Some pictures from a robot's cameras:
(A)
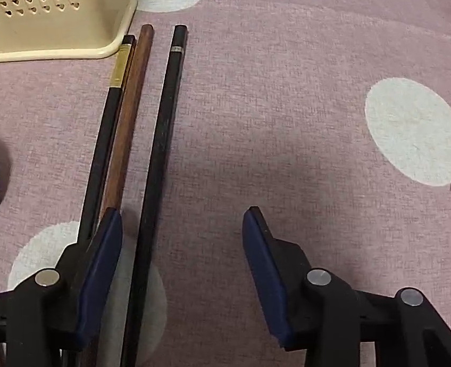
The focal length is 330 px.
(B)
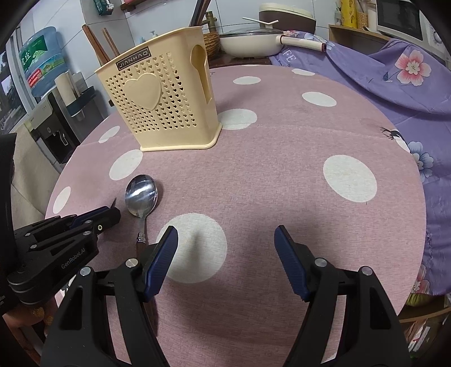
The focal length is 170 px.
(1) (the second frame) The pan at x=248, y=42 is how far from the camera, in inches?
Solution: around 19.7 inches
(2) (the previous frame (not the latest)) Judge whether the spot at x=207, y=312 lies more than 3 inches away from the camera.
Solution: yes
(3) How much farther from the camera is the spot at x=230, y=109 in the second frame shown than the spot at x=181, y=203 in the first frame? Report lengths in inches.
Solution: 6.1 inches
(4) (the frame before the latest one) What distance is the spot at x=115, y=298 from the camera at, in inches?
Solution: around 4.7 inches
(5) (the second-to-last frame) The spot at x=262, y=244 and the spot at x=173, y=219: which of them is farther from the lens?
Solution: the spot at x=173, y=219
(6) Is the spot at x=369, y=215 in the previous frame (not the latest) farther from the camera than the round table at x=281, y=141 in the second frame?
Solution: no
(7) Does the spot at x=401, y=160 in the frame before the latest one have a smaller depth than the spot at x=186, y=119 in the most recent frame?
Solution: yes
